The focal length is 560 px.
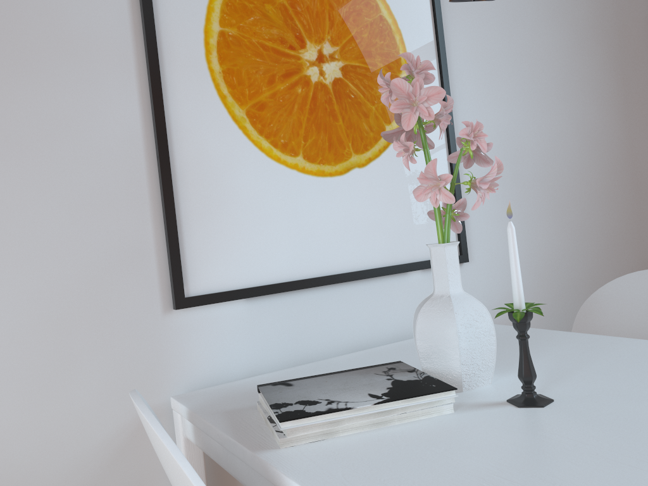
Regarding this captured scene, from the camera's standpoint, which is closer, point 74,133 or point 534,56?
point 74,133

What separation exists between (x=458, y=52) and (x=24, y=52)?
108 cm

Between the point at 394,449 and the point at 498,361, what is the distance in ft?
1.47

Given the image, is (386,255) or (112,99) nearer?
(112,99)

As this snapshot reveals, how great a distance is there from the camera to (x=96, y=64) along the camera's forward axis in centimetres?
107

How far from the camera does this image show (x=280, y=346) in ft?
4.03

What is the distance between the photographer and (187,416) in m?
0.99

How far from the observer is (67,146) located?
3.40 ft

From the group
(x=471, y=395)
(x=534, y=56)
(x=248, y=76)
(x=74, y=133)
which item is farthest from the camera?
(x=534, y=56)

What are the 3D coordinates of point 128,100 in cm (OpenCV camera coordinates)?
(-35, -27, 110)

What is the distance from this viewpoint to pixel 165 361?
1.10 metres

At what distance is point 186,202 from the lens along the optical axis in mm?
1131

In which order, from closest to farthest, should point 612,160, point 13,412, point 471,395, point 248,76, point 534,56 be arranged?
1. point 471,395
2. point 13,412
3. point 248,76
4. point 534,56
5. point 612,160

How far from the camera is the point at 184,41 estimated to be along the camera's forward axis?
1.15 m

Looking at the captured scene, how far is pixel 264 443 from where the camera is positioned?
0.77 meters

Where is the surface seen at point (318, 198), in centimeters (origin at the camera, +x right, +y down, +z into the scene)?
(3, -9, 128)

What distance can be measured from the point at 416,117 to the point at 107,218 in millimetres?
599

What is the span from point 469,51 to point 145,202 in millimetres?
1005

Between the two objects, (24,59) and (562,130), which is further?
(562,130)

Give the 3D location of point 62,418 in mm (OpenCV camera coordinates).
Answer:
(-439, 326, 1007)

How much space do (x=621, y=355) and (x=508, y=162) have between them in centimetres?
74

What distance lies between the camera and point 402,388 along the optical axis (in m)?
0.82

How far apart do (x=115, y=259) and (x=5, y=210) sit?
0.67 ft
